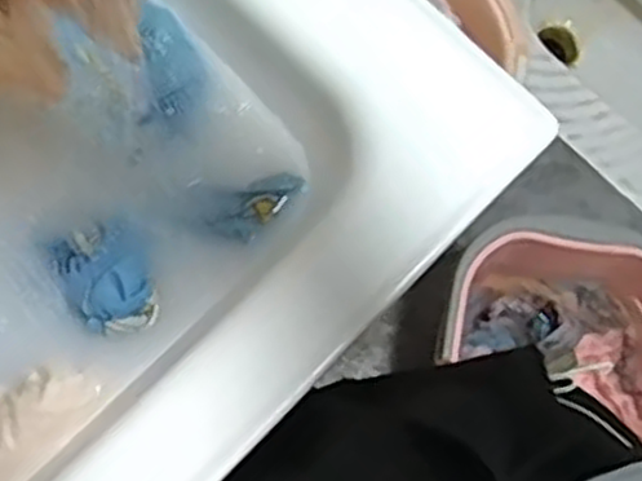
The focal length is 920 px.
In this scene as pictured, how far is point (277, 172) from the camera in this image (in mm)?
591

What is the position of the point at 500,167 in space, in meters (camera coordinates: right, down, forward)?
(0.110, -0.045, 0.569)

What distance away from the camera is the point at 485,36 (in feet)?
4.146

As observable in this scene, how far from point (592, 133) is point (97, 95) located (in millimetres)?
1067

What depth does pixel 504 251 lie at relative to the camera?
1296 mm

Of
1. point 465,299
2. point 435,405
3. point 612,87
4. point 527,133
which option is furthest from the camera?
point 612,87

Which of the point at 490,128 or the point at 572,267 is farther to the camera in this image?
the point at 572,267

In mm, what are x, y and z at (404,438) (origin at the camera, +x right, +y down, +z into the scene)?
(37, 88, 420)

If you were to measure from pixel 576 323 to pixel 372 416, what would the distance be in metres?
0.854

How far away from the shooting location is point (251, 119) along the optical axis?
60.2 centimetres

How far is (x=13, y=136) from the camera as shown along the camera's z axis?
572 millimetres

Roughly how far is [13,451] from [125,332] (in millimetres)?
90

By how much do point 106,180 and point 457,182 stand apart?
0.220 metres

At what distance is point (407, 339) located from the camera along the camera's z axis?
131.7cm

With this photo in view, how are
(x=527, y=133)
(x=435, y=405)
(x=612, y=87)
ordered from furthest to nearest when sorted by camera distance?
(x=612, y=87)
(x=527, y=133)
(x=435, y=405)

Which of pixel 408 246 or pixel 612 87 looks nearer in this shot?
pixel 408 246

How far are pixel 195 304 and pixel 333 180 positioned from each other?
0.114 meters

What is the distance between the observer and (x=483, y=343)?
1.214 meters

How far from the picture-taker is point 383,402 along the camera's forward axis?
464 millimetres

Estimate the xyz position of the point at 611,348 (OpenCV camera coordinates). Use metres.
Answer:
(0.381, 0.140, 1.230)

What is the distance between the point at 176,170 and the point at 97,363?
0.129m

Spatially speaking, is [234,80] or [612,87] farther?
[612,87]

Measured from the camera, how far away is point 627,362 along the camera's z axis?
4.100ft
